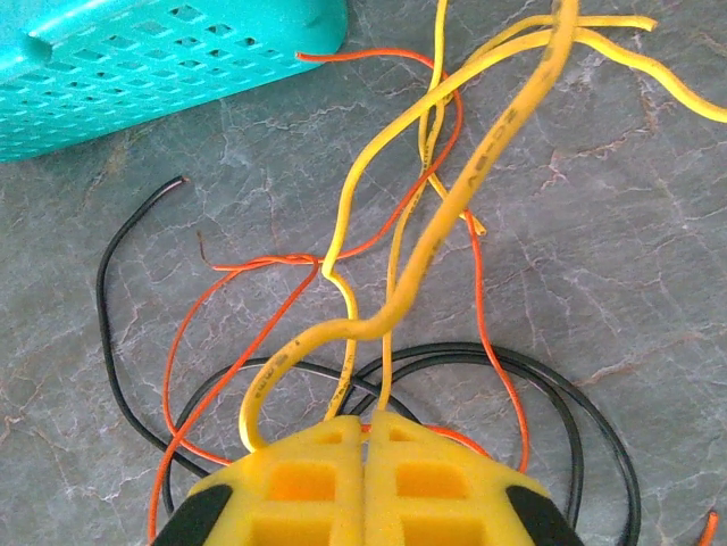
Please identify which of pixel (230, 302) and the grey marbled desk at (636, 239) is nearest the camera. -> the grey marbled desk at (636, 239)
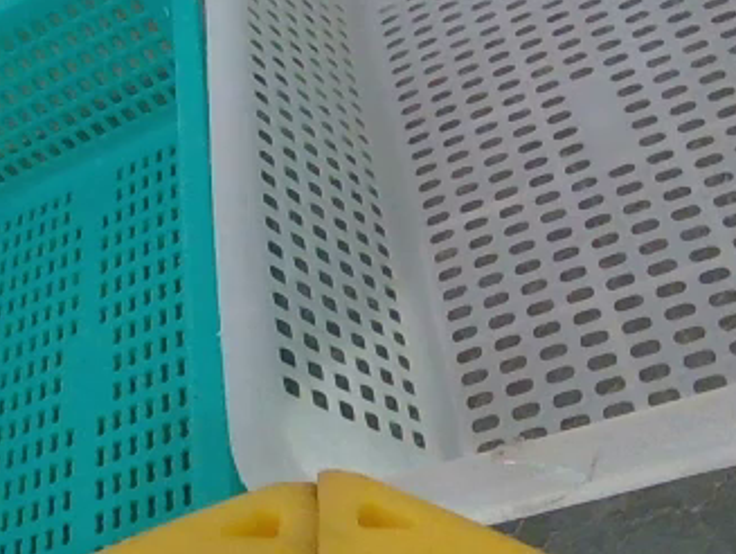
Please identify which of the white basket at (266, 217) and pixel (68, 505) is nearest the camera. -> the white basket at (266, 217)
